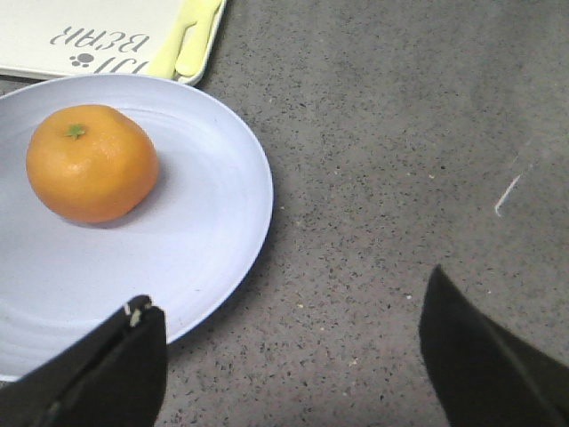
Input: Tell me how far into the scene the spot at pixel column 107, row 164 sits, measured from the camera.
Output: Approximately 25.0 centimetres
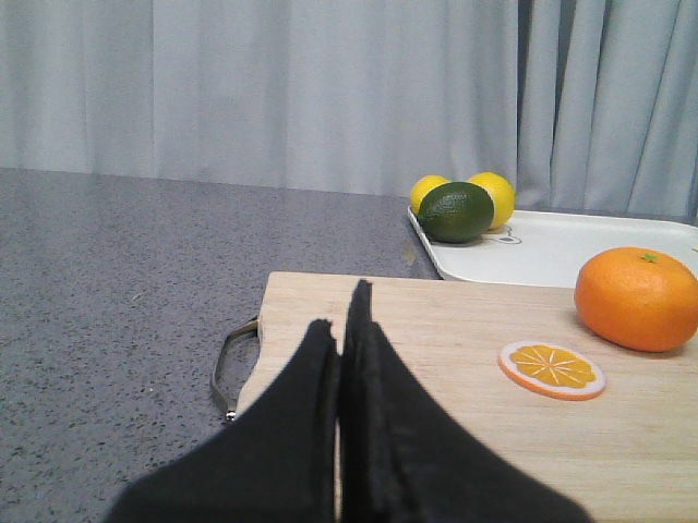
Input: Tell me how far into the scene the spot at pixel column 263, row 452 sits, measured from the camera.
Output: Approximately 6.4 centimetres
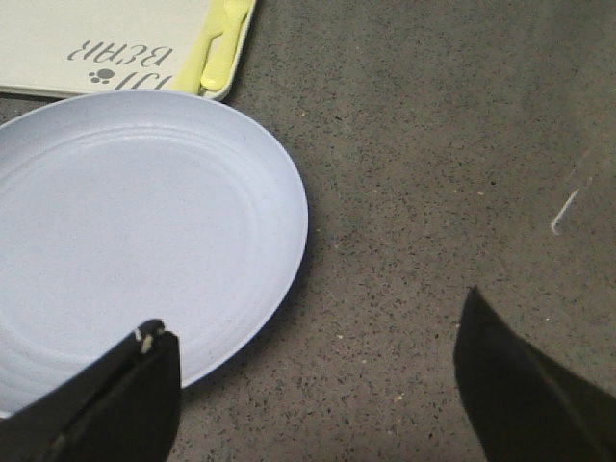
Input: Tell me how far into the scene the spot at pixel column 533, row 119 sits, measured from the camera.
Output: Approximately 38.4 centimetres
